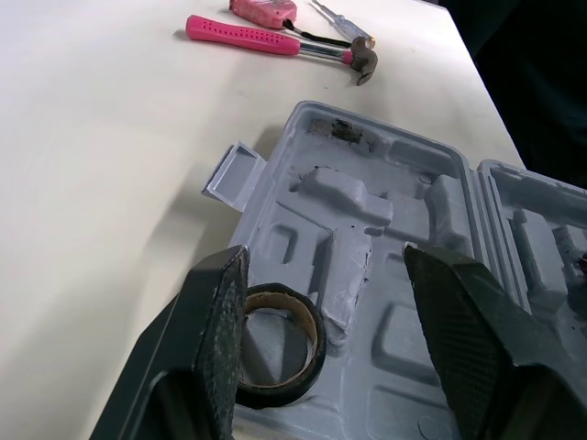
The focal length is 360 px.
1. What's the camera depth reading for the thin tester at [339, 20]?
39.8 centimeters.
2. So is the surface at [225, 287] further from the camera than 4 centimeters, would you say?
Yes.
3. How far is the black tape roll at [278, 294] from where the picture was taken?
13.9 centimeters.
4. How far is the surface at [352, 36] from where the picture was taken?
38.0 centimeters.
5. Identify whichever of the surface at [463, 75] and the surface at [369, 172] lies farther from the camera.
The surface at [463, 75].
6. The surface at [5, 383]: more than 20 centimeters from the lens or not?
No.
7. I'd like the distance from the camera to the surface at [537, 234].
20.1 centimeters.
